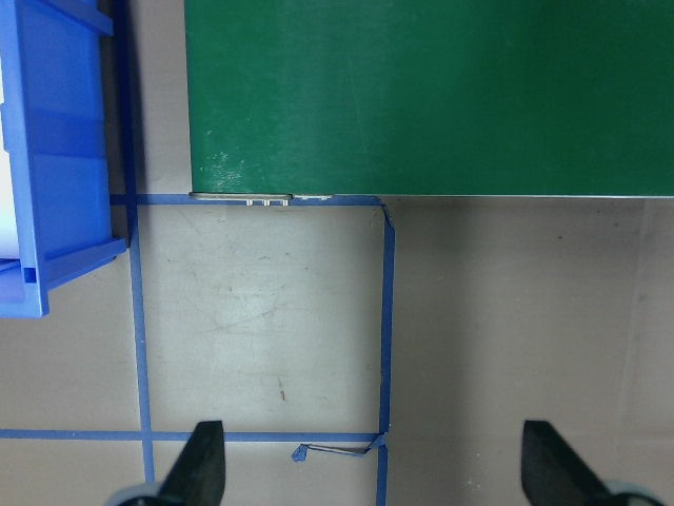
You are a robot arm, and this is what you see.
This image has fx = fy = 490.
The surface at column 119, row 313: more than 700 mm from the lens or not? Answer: no
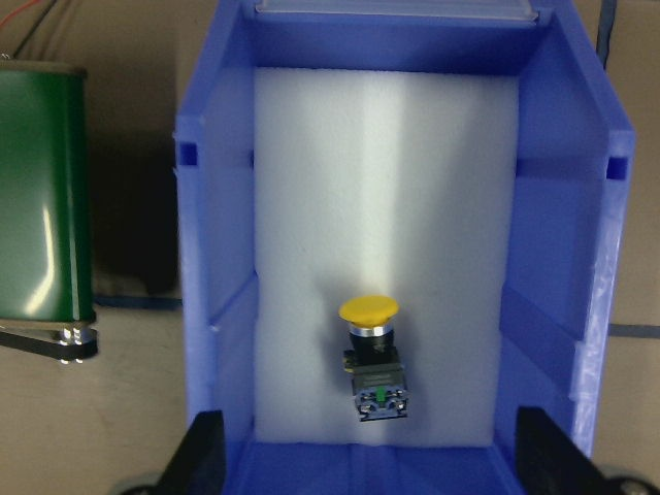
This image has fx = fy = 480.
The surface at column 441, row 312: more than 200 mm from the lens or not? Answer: yes
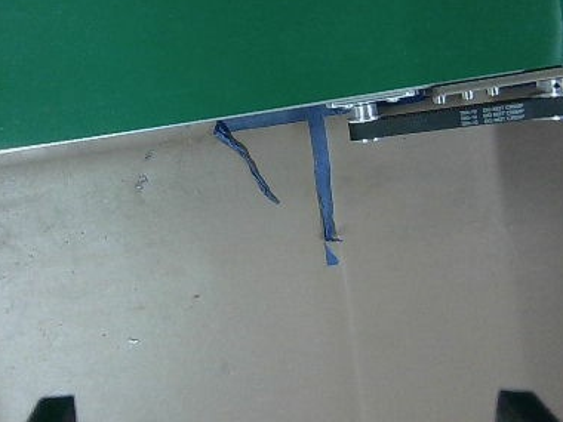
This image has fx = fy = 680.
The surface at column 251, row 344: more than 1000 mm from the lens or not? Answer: no
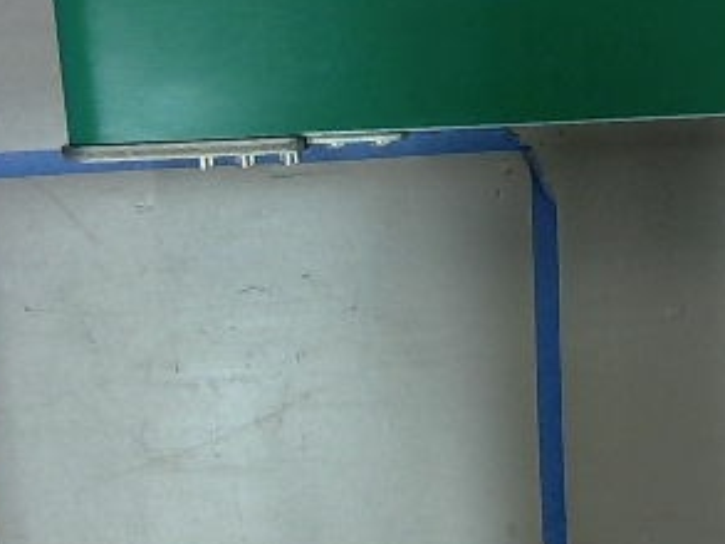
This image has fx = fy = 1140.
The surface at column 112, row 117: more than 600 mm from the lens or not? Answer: no
